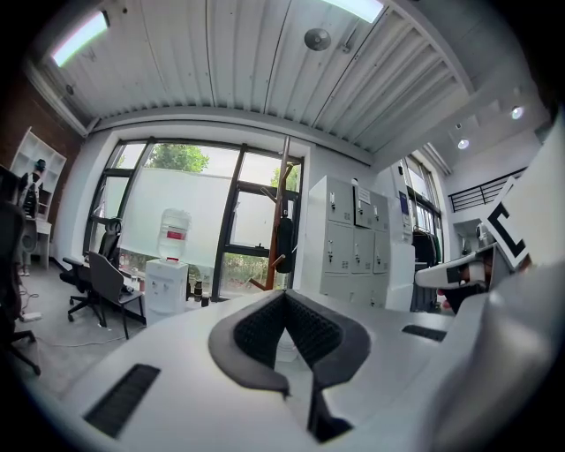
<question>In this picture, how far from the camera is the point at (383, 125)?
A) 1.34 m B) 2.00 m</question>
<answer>A</answer>
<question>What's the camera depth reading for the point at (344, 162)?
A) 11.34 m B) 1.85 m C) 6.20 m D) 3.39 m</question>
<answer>B</answer>
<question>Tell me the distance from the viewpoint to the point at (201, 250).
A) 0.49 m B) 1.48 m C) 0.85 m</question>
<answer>B</answer>
